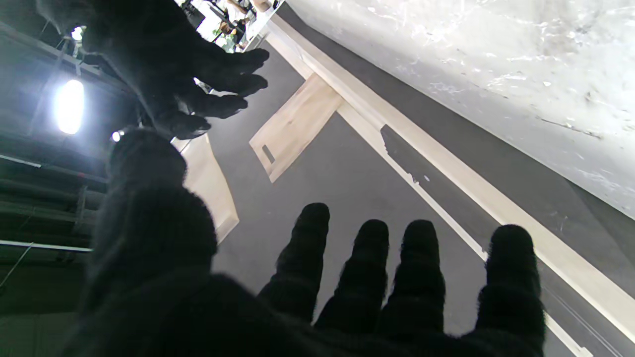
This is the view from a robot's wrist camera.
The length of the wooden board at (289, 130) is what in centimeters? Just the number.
27.5
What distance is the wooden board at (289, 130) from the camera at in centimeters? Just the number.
73.7
